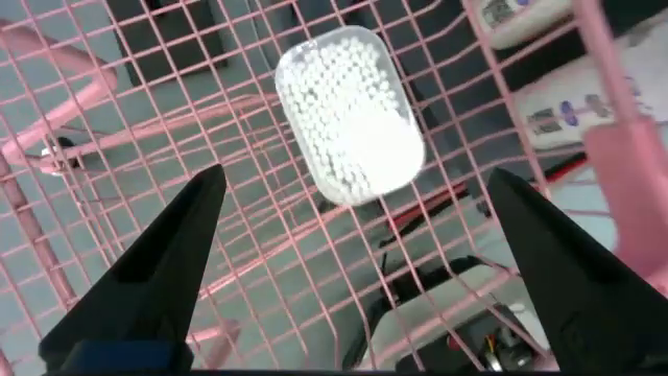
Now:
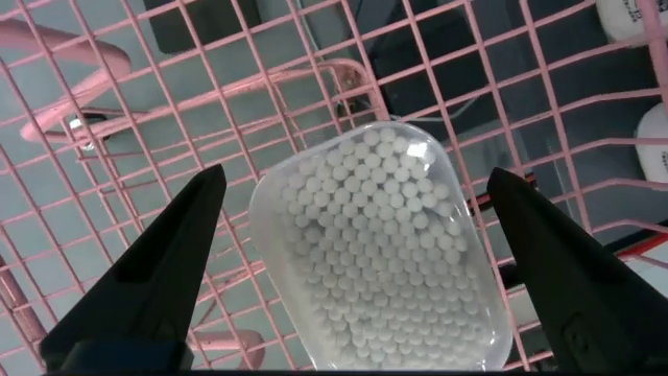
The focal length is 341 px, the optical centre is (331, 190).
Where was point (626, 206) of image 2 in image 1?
[511, 158]
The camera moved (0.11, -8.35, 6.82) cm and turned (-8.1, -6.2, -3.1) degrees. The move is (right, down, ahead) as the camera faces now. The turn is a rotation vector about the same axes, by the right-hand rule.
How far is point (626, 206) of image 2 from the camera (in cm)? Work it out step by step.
In image 1: (511, 158)
Lens distortion: small
Without the rotation = (511, 158) rotated by (8.1, 6.2, 3.1) degrees = (569, 116)
Disparity in y = 116 − 206 = -90 px
Pixels from centre = 116 − 190 = -74 px
Depth = (focal length × move down − pixels from centre × move ahead) / disparity = (341 × (-8.35) − (-74) × 6.82) / (-90) = (-2847.35 − (-504.68)) / (-90) = -2342.67 / (-90) = 26.0 cm
